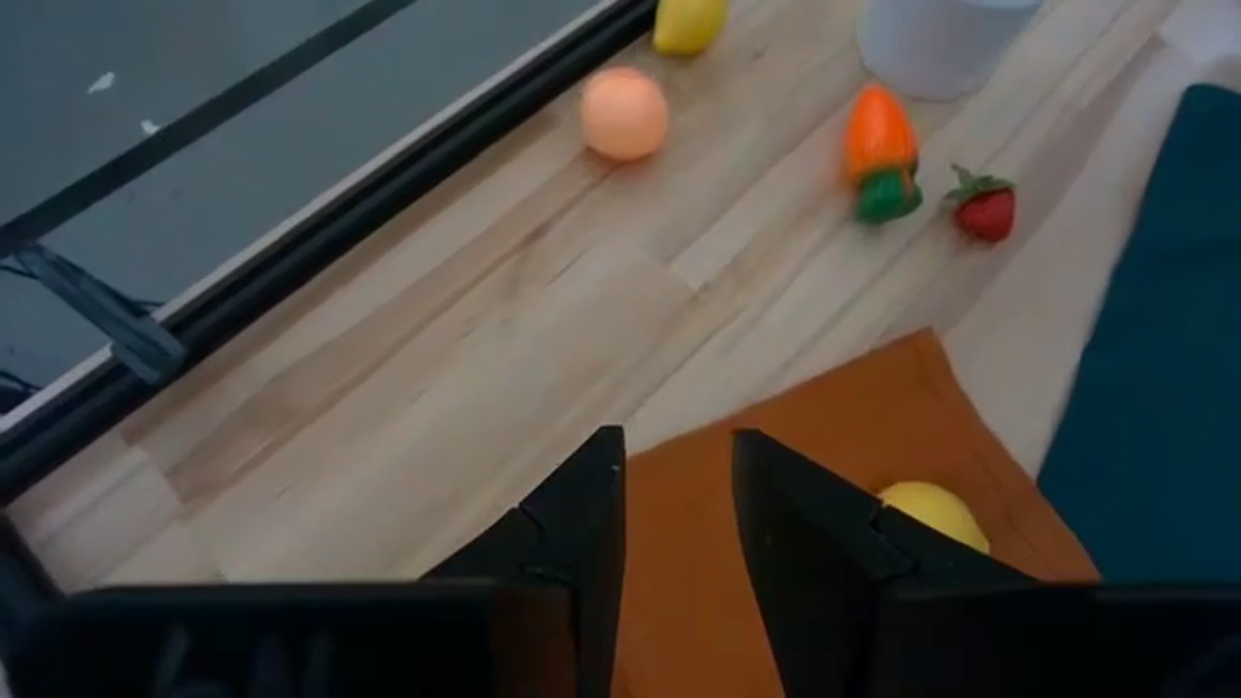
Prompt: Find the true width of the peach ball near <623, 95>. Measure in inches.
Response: 2.0 inches

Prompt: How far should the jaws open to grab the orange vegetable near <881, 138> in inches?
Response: 1.6 inches

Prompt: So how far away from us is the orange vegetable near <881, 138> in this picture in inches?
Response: 14.4 inches

